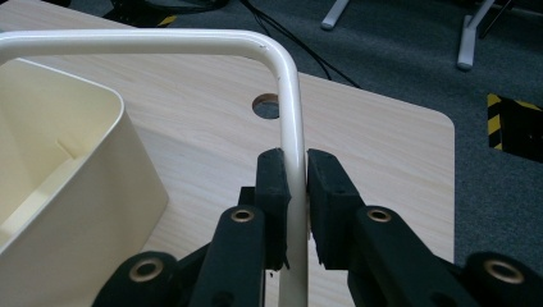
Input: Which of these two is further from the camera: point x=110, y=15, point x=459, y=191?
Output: Point x=110, y=15 is further away.
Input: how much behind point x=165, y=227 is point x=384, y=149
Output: 6.7 cm, approximately.
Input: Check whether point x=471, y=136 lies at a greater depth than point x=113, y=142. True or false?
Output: True.
